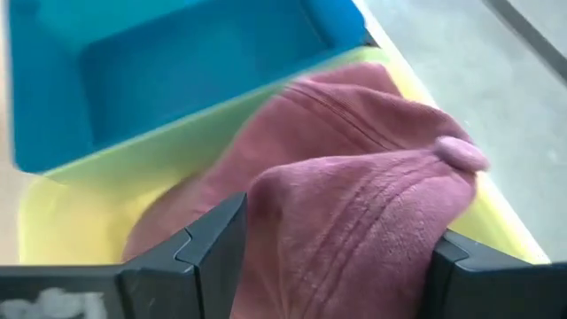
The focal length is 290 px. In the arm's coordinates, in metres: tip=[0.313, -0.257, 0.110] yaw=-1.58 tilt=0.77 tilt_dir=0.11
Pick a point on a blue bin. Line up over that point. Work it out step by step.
Blue bin: pixel (125, 63)
Going straight down, the gripper lands at: (316, 247)
Offset right in the image ≈ -0.194 m
Offset up in the image ≈ 0.188 m
Image right, in the arm's axes = (cos(yaw), sin(yaw)) = (cos(-1.58), sin(-1.58)) = (-0.009, -1.000)
Image up, in the arm's axes = (-sin(yaw), cos(yaw)) = (1.000, -0.009)
Move = offset right · image right + offset up · image up = -0.194 · (-0.009, -1.000) + 0.188 · (1.000, -0.009) = (0.190, 0.192) m
Goal = tip + move = (0.313, -0.257) + (0.190, 0.192) = (0.503, -0.065) m
Distance to move = √(0.190² + 0.192²) = 0.270 m
Lined up before the move (within 0.02 m)? 0.270 ≥ 0.02, so no
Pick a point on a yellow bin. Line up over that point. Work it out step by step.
Yellow bin: pixel (85, 203)
Going straight down, the gripper lands at: (316, 247)
Offset right in the image ≈ -0.167 m
Offset up in the image ≈ 0.027 m
Image right, in the arm's axes = (cos(yaw), sin(yaw)) = (cos(-1.58), sin(-1.58)) = (-0.009, -1.000)
Image up, in the arm's axes = (-sin(yaw), cos(yaw)) = (1.000, -0.009)
Move = offset right · image right + offset up · image up = -0.167 · (-0.009, -1.000) + 0.027 · (1.000, -0.009) = (0.029, 0.167) m
Goal = tip + move = (0.313, -0.257) + (0.029, 0.167) = (0.342, -0.090) m
Distance to move = √(0.029² + 0.167²) = 0.169 m
Lined up before the move (within 0.02 m)? 0.169 ≥ 0.02, so no
